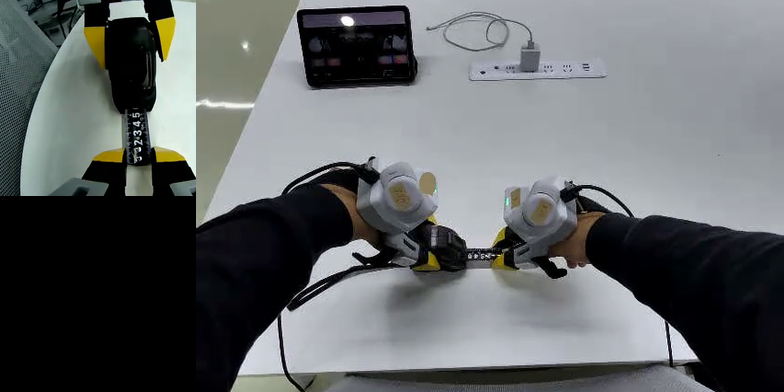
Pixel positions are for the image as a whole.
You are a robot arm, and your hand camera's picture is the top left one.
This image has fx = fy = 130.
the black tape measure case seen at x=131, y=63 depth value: 105 mm
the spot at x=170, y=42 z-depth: 109 mm
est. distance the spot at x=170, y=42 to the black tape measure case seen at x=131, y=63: 50 mm
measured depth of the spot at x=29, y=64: 231 mm
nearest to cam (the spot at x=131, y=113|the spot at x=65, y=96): The spot at x=131, y=113
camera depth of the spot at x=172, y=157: 74 mm
